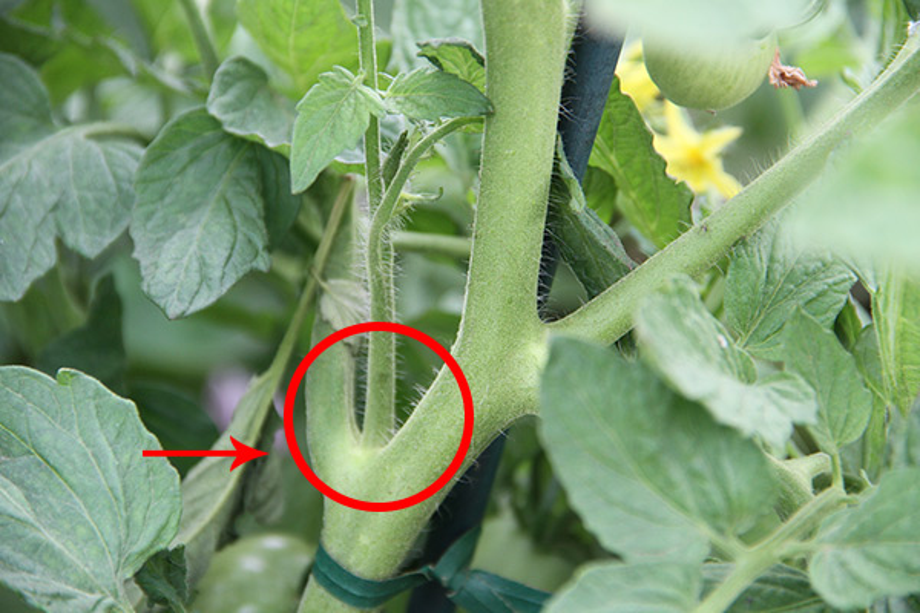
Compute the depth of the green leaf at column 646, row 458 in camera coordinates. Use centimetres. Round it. About 19 centimetres.
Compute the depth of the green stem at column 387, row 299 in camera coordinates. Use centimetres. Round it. About 25 centimetres.
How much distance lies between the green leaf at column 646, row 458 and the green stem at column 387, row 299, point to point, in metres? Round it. About 0.08 metres.
